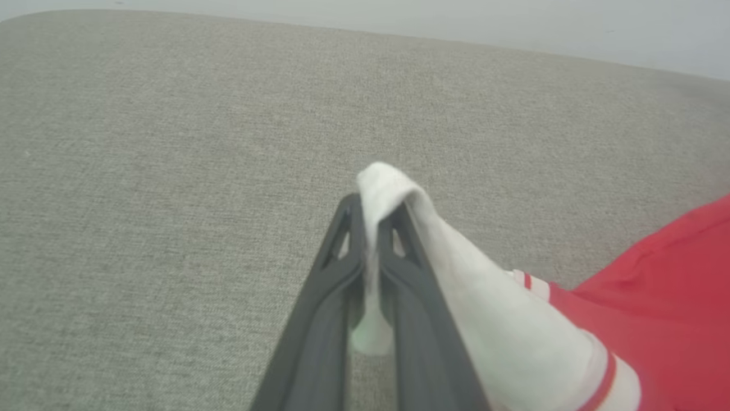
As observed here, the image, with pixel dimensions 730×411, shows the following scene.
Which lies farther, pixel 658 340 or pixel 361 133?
pixel 361 133

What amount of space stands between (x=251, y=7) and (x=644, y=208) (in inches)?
22.68

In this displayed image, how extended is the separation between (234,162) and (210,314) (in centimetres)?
10.0

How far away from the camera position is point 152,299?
18.9 cm

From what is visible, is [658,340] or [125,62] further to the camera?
[125,62]

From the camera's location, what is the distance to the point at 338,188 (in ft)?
0.787

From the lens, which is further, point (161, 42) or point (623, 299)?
point (161, 42)

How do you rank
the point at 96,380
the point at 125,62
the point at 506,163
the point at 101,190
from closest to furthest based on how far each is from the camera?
the point at 96,380
the point at 101,190
the point at 506,163
the point at 125,62

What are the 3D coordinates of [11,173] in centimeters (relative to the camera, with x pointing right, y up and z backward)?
(-20.3, 1.8, -23.4)

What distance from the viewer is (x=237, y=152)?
25.6 centimetres

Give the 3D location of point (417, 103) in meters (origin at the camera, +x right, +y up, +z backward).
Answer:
(0.042, 0.081, -0.311)

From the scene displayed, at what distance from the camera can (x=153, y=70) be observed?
0.322 metres

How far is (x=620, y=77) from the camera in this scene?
39.2 cm

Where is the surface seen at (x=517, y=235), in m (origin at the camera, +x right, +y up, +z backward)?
(0.087, -0.017, -0.225)

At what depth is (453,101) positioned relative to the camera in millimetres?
316

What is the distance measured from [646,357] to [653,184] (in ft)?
0.459

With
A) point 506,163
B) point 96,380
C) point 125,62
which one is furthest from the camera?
point 125,62

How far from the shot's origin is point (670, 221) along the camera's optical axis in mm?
239

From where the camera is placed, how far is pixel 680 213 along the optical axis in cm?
24.5

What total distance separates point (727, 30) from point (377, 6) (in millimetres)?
555

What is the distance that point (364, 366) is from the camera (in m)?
0.176

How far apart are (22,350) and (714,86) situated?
0.612 metres

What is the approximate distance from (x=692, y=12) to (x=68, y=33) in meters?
0.812
